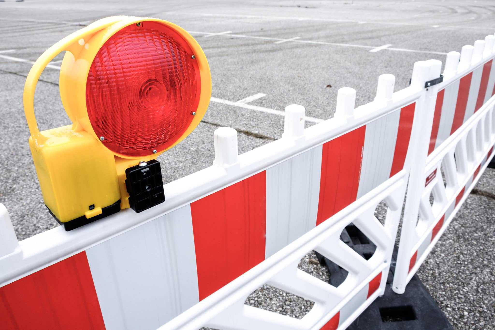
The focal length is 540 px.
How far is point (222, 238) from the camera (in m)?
0.944
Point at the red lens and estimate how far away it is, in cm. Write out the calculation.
Position in the image: (142, 89)
Endpoints: (126, 155), (159, 23)
Apparent size = sqrt((159 - 126)^2 + (155 - 23)^2) = 136 px
Real size: about 18.3 cm
Distance from the camera = focal length * real size / apparent size = 540 * 18.3 / 136 = 72.7 cm
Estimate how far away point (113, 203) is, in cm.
76.0
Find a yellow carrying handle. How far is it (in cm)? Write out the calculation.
Position in the image: (45, 63)
Endpoints: (26, 120), (110, 17)
Apparent size = sqrt((110 - 26)^2 + (120 - 17)^2) = 133 px
Real size: about 16.6 cm
Distance from the camera = focal length * real size / apparent size = 540 * 16.6 / 133 = 67.4 cm
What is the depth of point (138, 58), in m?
0.705
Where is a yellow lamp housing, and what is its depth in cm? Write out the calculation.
Position in the image: (116, 115)
Endpoints: (61, 223), (166, 22)
Apparent size = sqrt((166 - 61)^2 + (223 - 22)^2) = 227 px
Real size: about 30.4 cm
Distance from the camera = focal length * real size / apparent size = 540 * 30.4 / 227 = 72.3 cm
